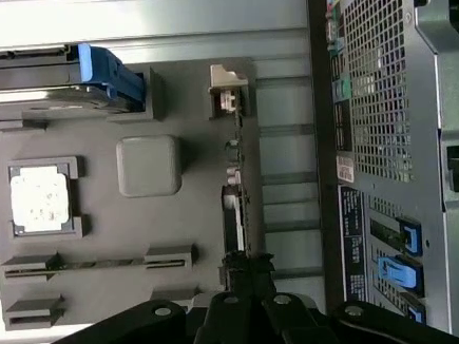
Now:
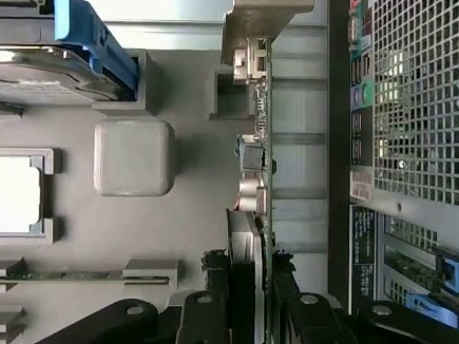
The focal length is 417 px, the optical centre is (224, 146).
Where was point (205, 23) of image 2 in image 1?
[199, 34]
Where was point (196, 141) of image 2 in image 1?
[200, 140]
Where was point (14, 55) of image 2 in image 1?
[48, 93]
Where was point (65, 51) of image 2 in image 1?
[88, 86]
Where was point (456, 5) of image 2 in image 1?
[401, 21]
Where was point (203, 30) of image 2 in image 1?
[197, 39]
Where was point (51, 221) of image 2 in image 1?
[79, 218]
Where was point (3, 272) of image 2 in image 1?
[43, 265]
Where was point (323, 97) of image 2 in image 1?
[308, 92]
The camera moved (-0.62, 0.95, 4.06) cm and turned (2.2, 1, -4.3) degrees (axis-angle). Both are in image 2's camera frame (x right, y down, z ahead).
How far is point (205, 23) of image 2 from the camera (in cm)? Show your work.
In image 1: (199, 34)
Lens distortion: small
Corrected for the turn = (199, 34) rotated by (-2.2, -1, 4.3) degrees = (200, 49)
Parallax in y = 49 - 23 = 26 px
Pixels from centre = 49 - 146 = -97 px
Depth = (focal length * move down - pixels from centre * move ahead) / parallax = (417 * 0.95 - (-97) * 4.06) / 26 = (396.15 - (-393.82)) / 26 = 789.97 / 26 = 30.4 cm
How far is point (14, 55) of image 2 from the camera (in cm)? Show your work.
In image 1: (48, 93)
Lens distortion: small
Corrected for the turn = (48, 93) rotated by (-2.2, -1, 4.3) degrees = (44, 96)
Parallax in y = 96 - 55 = 41 px
Pixels from centre = 96 - 146 = -50 px
Depth = (focal length * move down - pixels from centre * move ahead) / parallax = (417 * 0.95 - (-50) * 4.06) / 41 = (396.15 - (-203)) / 41 = 599.15 / 41 = 14.6 cm
